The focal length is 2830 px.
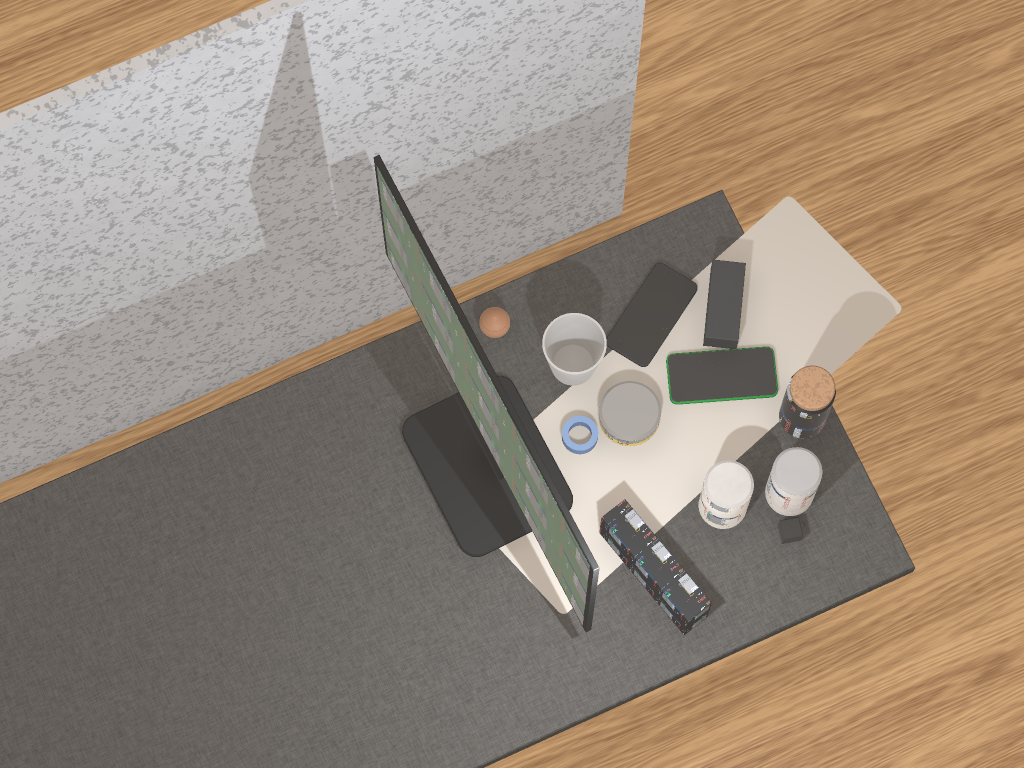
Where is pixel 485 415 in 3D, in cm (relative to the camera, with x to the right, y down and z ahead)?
(-3.4, 4.0, 359.2)

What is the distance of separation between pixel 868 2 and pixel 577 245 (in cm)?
68.2

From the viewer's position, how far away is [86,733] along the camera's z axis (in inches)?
148.20

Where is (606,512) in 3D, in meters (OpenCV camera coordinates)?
(0.129, 0.175, 3.850)

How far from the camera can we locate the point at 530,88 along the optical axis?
4113 millimetres

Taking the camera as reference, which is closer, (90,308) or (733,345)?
(733,345)

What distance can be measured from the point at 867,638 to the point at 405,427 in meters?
1.107

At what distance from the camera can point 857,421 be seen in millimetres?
4734

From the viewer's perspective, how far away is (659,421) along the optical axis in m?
3.855

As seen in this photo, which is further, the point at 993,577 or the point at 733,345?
the point at 993,577

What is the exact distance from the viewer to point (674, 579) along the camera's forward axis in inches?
146.91

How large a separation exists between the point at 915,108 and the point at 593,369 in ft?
4.289

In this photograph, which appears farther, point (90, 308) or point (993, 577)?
point (993, 577)

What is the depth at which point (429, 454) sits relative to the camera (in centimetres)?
386.3

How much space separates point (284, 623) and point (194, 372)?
0.905m

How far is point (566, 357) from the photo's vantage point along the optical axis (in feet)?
12.824

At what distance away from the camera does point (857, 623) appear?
4.636 meters
